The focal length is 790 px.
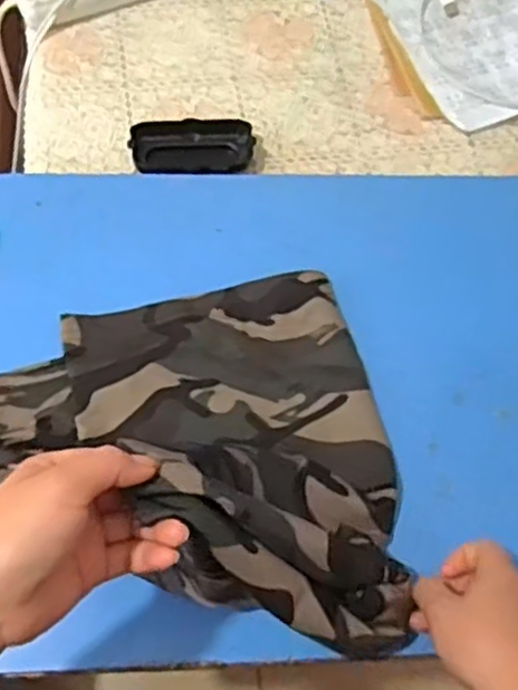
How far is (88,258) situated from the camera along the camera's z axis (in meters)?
0.666

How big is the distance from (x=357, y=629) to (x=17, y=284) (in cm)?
37.2

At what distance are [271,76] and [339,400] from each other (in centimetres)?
35.6

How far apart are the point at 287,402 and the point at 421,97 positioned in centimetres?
36.2

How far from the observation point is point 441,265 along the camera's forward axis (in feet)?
2.257

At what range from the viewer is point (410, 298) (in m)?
0.677

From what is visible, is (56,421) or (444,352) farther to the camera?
(444,352)

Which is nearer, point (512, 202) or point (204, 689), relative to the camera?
point (512, 202)

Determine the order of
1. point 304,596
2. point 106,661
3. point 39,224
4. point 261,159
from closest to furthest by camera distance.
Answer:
1. point 304,596
2. point 106,661
3. point 39,224
4. point 261,159

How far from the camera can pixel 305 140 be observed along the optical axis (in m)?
0.750

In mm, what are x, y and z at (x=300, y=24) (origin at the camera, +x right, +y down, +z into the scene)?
(44, -337, 817)

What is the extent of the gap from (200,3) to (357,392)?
45.9 centimetres

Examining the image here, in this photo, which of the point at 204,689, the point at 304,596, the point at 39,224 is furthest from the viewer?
the point at 204,689

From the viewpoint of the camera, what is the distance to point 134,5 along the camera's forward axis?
0.795 metres

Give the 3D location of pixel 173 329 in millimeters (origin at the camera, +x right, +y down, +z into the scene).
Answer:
(-67, -12, 617)

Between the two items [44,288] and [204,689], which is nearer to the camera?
[44,288]

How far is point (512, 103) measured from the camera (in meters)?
0.783

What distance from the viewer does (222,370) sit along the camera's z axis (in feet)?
2.012

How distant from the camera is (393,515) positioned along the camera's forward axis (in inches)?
22.97

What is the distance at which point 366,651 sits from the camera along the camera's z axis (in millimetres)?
506

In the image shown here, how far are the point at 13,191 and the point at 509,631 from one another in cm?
49.8

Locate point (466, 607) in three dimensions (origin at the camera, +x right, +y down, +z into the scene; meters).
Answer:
(0.121, 0.154, 0.476)

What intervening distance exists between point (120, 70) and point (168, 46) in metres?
0.058
